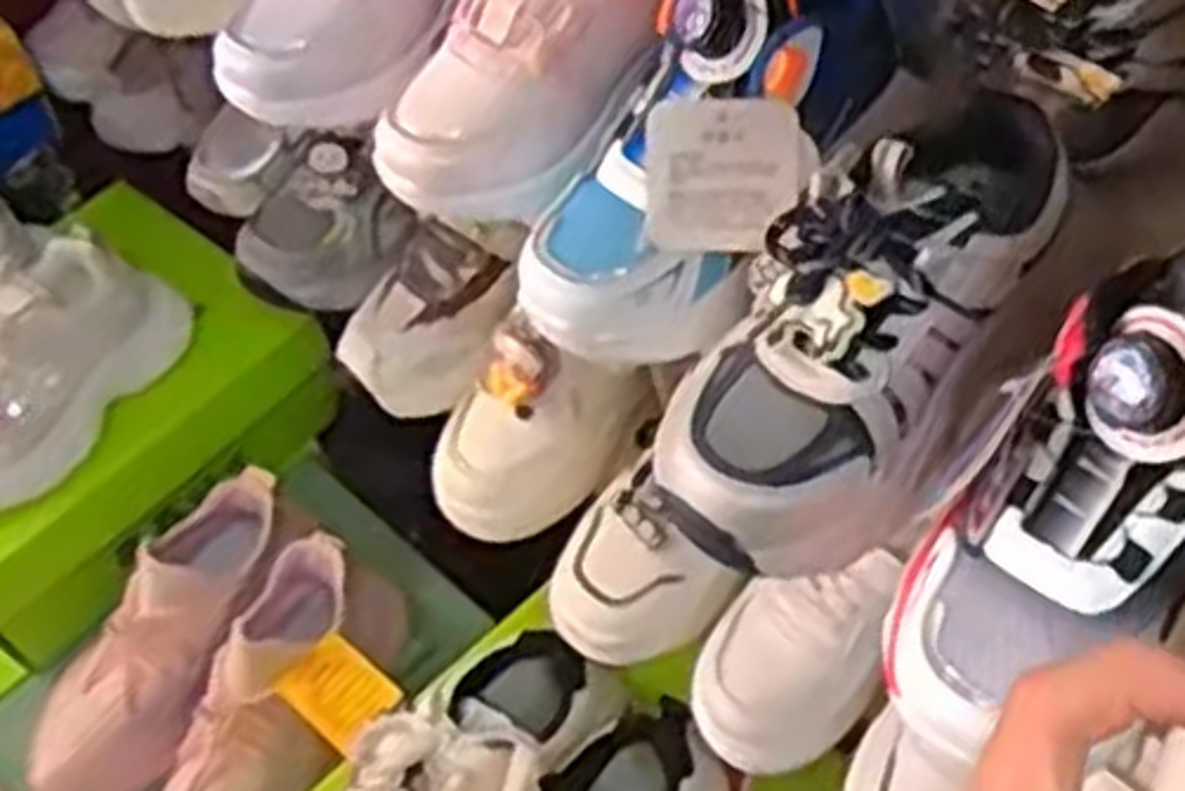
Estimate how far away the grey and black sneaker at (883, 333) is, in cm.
46.4
